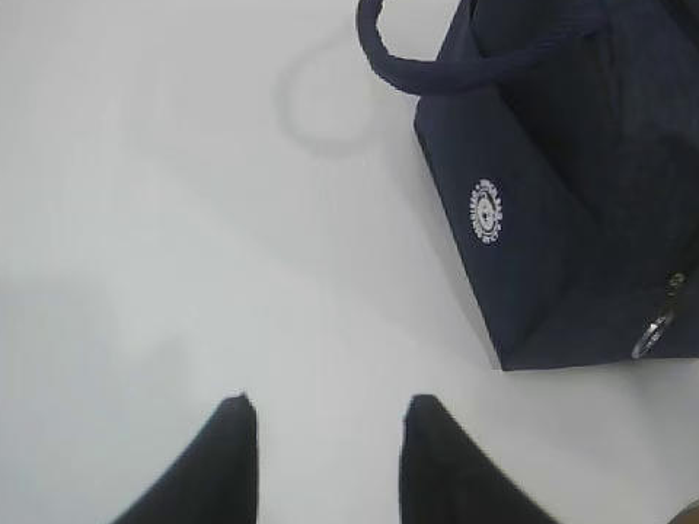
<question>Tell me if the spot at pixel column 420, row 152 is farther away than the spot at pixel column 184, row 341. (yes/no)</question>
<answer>Yes</answer>
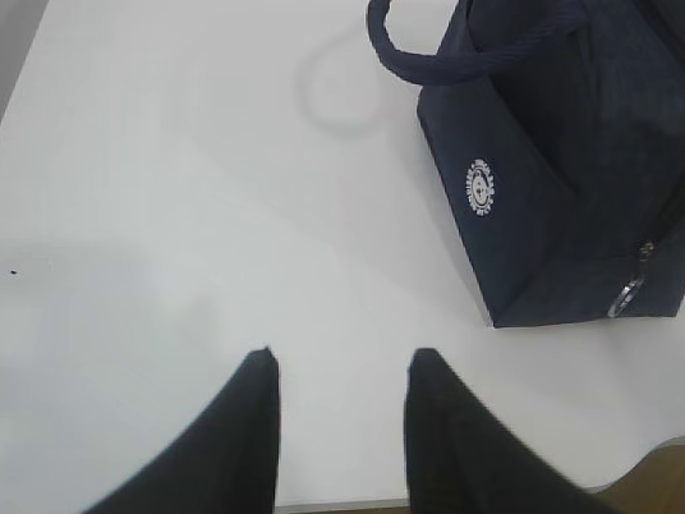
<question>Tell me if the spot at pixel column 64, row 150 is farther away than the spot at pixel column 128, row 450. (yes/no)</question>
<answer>Yes</answer>
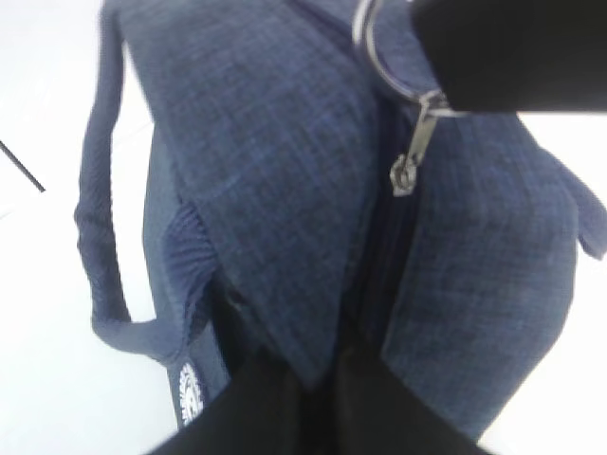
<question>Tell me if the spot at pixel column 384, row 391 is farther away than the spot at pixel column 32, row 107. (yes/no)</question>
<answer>No</answer>
